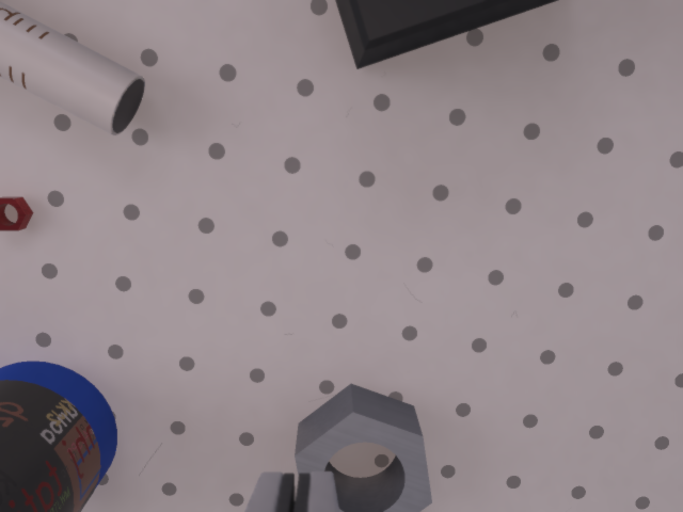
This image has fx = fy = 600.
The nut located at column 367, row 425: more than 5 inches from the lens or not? yes
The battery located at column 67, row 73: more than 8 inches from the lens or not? no
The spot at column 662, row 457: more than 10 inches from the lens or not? no
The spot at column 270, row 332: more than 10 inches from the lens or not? no
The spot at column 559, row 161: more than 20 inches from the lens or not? no
